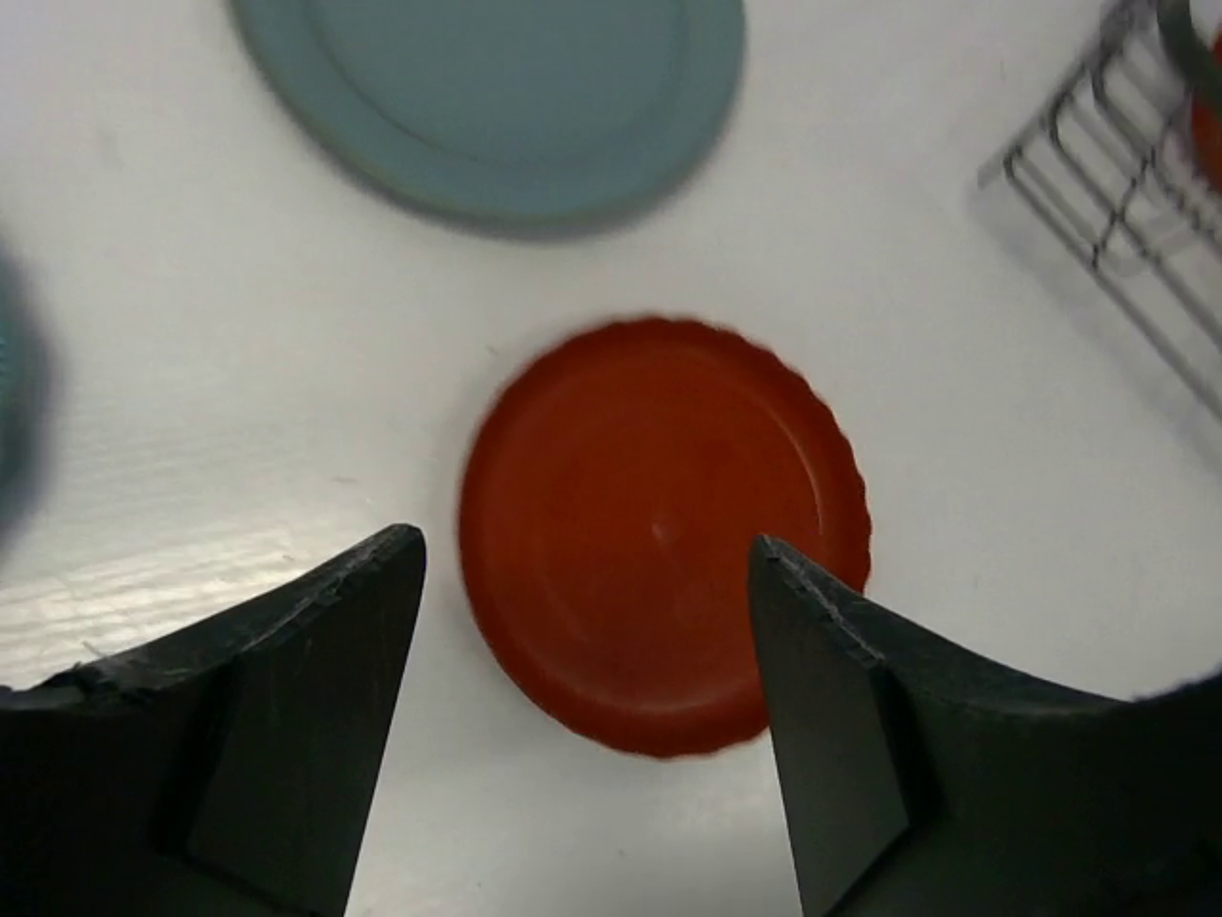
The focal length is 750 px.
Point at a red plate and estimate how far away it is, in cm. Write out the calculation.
Location: (655, 444)
Opposite edges: (535, 702), (774, 358)
Size in the image = √((774 - 535)² + (702 - 358)²) = 419 px
True size ≈ 17.0 cm
Distance = focal length · true size / size in the image = 750 · 17.0 / 419 = 30.4 cm
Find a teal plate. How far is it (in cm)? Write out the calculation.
Location: (485, 109)
Opposite edges: (293, 111), (726, 111)
Size in the image = 726 - 293 = 433 px
True size ≈ 18.0 cm
Distance = focal length · true size / size in the image = 750 · 18.0 / 433 = 31.2 cm
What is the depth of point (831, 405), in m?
0.34
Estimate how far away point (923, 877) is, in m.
0.07
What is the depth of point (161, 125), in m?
0.28
